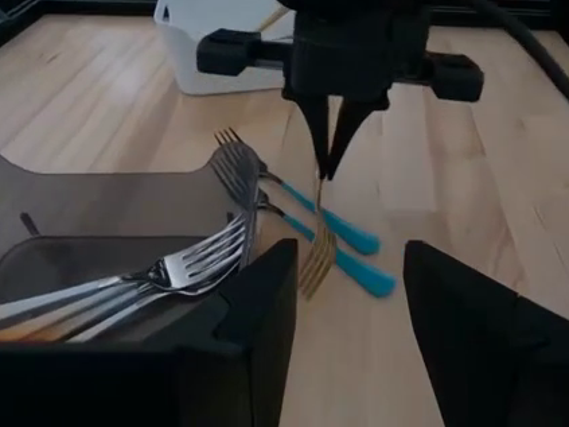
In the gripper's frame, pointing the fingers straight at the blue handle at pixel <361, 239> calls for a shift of 2 centimeters to the right and 8 centimeters down.
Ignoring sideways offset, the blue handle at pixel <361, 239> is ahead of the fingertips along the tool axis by 19 centimeters.
